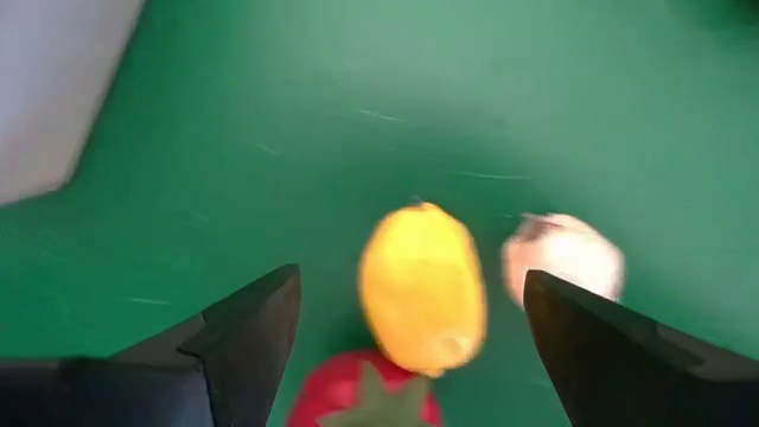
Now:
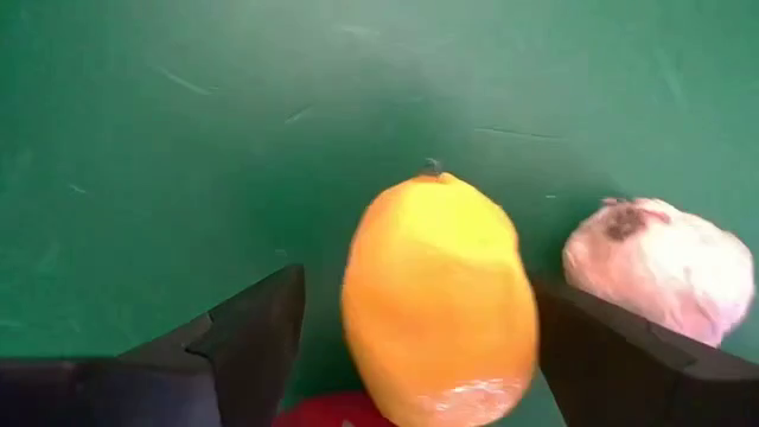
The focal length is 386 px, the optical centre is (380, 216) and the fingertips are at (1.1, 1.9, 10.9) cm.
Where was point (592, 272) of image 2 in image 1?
[515, 262]
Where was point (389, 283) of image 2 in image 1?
[387, 274]
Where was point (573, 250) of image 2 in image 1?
[506, 248]
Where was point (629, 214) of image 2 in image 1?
[537, 226]
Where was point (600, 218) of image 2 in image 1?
[523, 228]
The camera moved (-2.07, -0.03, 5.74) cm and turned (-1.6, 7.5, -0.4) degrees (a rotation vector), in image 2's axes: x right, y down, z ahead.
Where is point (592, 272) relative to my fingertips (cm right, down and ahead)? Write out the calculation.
In image 1: (515, 262)
Lens distortion: small
With the camera's turn undone = (515, 262) rotated by (1.6, -7.5, 0.4) degrees = (460, 250)
Shift in x = 460 - 592 = -132 px
Pixels from centre = 460 - 380 = 80 px
Depth = (focal length · move right - pixels from centre · move ahead) / shift = (386 · (-2.07) - 80 · 5.74) / (-132) = (-799.02 - 459.2) / (-132) = -1258.22 / (-132) = 9.5 cm
Right of the camera = (x - centre x) · depth / focal length = (592 - 380) · 9.5 / 386 = 5.2 cm
Down from the camera = (y - centre y) · depth / focal length = (272 - 216) · 9.5 / 386 = 1.4 cm
From the fingertips = (right, down, depth) - fingertips = (5.2, 1.4, 9.5) - (1.1, 1.9, 10.9) = (4.1, -0.5, -1.4) cm
Between the fingers? maybe
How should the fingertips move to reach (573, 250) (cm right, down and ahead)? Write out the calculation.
In image 1: (506, 248)
Lens distortion: small
With the camera's turn undone = (506, 248) rotated by (1.6, -7.5, 0.4) degrees = (452, 237)
Shift in x = 452 - 573 = -121 px
Pixels from centre = 452 - 380 = 72 px
Depth = (focal length · move right - pixels from centre · move ahead) / shift = (386 · (-2.07) - 72 · 5.74) / (-121) = (-799.02 - 413.28) / (-121) = -1212.3 / (-121) = 10.0 cm
Right of the camera = (x - centre x) · depth / focal length = (573 - 380) · 10.0 / 386 = 5.0 cm
Down from the camera = (y - centre y) · depth / focal length = (250 - 216) · 10.0 / 386 = 0.9 cm
From the fingertips = (right, down, depth) - fingertips = (5.0, 0.9, 10.0) - (1.1, 1.9, 10.9) = (3.9, -1.0, -0.9) cm
Between the fingers? maybe
